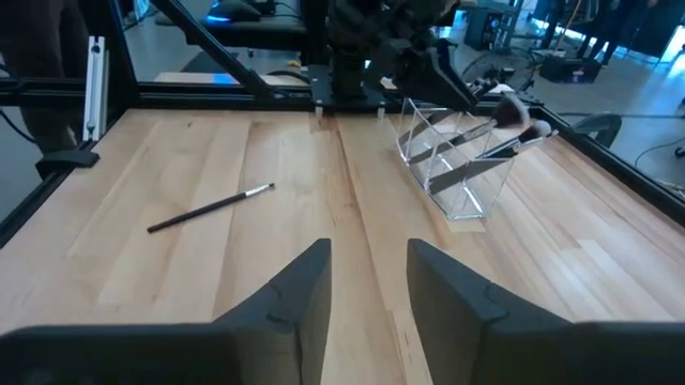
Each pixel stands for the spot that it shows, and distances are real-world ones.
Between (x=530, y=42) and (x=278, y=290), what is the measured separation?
4.819 metres

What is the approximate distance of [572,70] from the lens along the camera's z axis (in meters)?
3.581

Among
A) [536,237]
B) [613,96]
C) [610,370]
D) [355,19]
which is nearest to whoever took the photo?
[610,370]

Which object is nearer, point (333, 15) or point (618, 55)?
point (333, 15)

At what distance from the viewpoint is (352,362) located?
0.811 ft

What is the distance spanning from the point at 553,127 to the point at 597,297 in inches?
15.21

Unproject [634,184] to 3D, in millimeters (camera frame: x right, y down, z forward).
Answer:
(398, -14, 463)

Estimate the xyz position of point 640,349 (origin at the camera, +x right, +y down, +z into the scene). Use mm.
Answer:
(31, 16, 35)

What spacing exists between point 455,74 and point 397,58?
7.5 centimetres

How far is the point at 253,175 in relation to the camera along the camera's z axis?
1.391ft

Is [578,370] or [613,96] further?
[613,96]

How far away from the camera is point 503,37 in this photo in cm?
386.8

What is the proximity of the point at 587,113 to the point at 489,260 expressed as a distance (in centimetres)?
334.5

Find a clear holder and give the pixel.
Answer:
(459, 171)

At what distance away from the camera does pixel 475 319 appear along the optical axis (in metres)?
0.064

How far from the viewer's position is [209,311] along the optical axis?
0.270 metres

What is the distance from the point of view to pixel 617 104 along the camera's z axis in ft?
10.399

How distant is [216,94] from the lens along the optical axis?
22.59 inches
